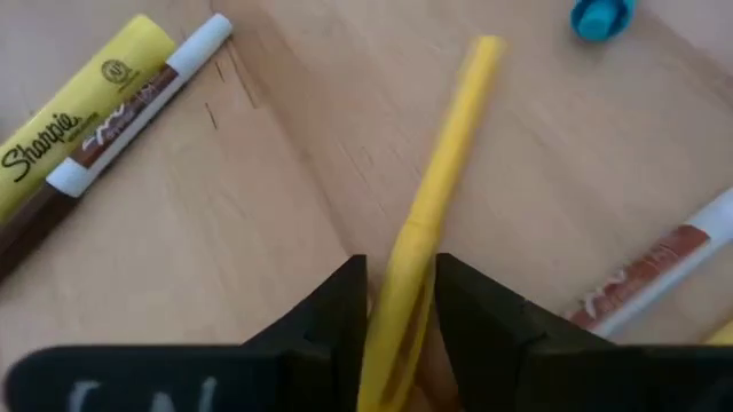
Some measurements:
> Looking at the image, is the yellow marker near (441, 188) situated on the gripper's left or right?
right
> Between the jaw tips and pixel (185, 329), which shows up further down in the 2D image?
pixel (185, 329)
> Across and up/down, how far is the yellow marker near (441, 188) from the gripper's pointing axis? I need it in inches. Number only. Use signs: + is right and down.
0.4, -0.9
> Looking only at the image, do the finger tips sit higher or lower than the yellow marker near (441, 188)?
lower
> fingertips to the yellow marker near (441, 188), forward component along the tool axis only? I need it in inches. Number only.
0.4
